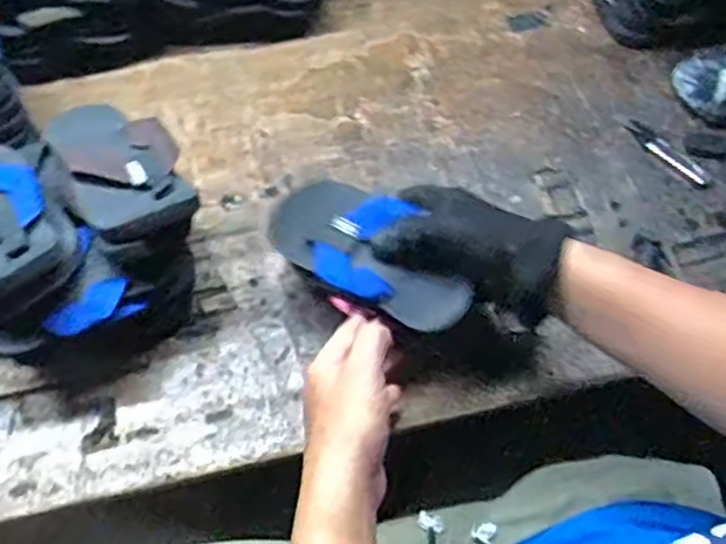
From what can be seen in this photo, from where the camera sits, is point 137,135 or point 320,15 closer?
point 137,135

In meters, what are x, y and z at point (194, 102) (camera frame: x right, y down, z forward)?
(-0.176, -0.176, 0.784)

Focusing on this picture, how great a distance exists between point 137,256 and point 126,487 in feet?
0.576

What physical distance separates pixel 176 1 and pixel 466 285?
438mm

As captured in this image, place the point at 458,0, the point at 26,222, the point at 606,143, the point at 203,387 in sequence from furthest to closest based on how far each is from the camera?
the point at 458,0, the point at 606,143, the point at 203,387, the point at 26,222

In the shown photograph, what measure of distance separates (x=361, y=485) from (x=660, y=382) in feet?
0.732

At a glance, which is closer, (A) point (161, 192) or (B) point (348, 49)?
(A) point (161, 192)

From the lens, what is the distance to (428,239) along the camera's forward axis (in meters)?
0.539

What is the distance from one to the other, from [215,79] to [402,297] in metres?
0.378

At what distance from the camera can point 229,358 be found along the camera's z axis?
0.629 m

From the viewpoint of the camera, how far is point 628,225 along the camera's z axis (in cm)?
69.8

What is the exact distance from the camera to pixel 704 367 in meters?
0.497

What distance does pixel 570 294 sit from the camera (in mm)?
528

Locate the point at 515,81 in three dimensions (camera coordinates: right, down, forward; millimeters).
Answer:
(160, -200, 786)

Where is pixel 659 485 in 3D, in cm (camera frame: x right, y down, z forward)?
(25.0, 18.0, 63.6)

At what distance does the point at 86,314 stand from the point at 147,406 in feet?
0.311

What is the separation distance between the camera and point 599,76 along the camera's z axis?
79.1cm

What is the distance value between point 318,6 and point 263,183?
0.704ft

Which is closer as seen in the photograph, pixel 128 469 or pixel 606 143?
pixel 128 469

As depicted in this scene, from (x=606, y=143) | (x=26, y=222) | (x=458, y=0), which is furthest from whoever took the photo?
(x=458, y=0)

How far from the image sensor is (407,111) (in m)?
0.772

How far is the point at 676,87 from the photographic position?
776 mm

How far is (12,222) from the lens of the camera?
1.802 ft
